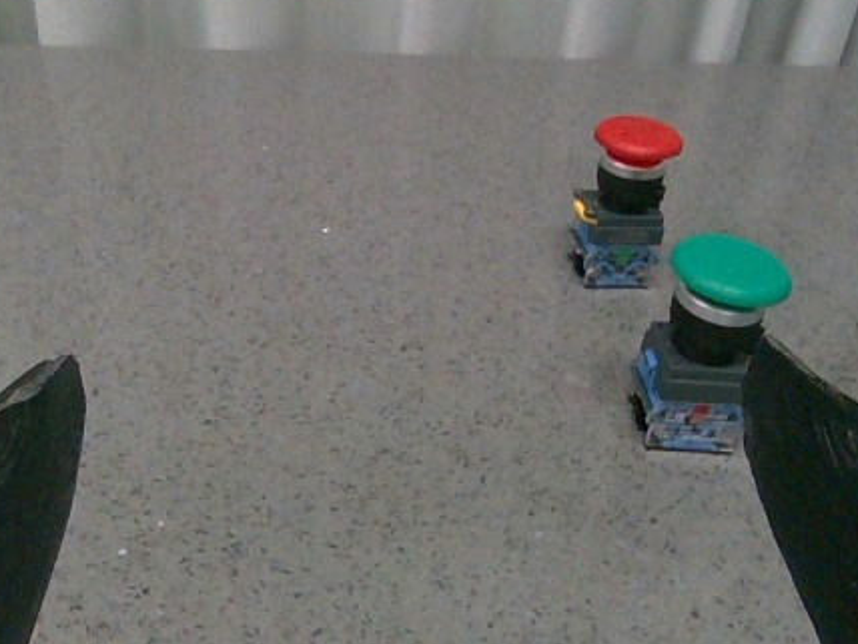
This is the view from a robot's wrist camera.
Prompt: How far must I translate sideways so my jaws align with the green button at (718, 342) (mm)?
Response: 119 millimeters to the right, more or less.

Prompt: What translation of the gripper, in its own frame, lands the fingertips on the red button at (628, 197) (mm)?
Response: It's 124 millimeters to the right, 102 millimeters down and 228 millimeters forward in the gripper's frame.

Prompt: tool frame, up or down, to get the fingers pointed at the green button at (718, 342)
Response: It's down.

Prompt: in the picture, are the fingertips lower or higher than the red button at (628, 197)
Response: In the picture, the fingertips appear lower than the red button at (628, 197).

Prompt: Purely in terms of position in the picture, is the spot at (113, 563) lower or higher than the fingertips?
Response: The spot at (113, 563) is lower in the picture.

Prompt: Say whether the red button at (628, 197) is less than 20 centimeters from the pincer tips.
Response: Nope.

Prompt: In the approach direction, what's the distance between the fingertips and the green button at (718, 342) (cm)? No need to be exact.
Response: The green button at (718, 342): 13 centimeters.

